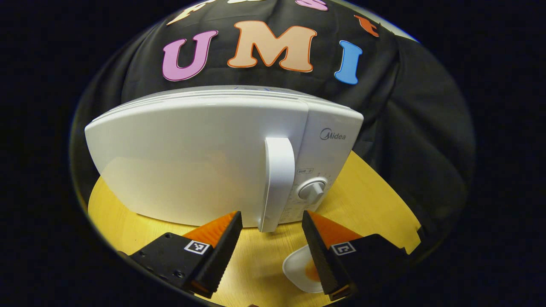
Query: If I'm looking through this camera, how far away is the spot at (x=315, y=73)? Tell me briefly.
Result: Estimated at 444 mm.
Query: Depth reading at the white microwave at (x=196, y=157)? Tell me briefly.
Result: Estimated at 115 mm.
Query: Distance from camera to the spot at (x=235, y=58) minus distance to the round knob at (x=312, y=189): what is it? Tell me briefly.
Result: Estimated 216 mm.
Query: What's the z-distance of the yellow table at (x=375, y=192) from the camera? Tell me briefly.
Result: Approximately 342 mm.
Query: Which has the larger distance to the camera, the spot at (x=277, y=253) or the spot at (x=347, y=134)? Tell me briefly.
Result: The spot at (x=277, y=253), I'd say.
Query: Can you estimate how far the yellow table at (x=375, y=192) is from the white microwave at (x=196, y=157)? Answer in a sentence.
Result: It's about 490 mm.
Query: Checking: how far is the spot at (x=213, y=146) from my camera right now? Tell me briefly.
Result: 112 mm, roughly.
